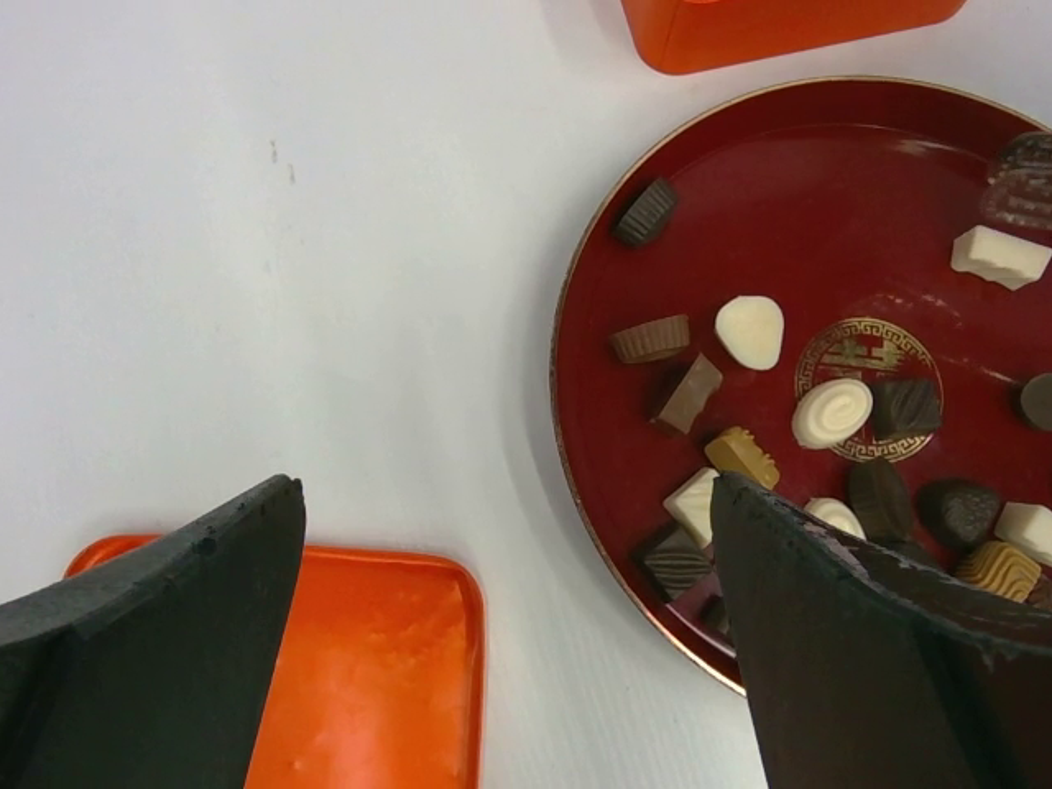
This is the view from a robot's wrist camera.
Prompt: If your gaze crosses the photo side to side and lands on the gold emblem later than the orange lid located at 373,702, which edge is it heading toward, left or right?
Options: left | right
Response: right

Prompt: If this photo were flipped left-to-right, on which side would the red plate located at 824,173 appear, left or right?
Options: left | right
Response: left

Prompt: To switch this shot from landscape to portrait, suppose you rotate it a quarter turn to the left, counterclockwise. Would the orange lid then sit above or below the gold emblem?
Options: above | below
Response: below

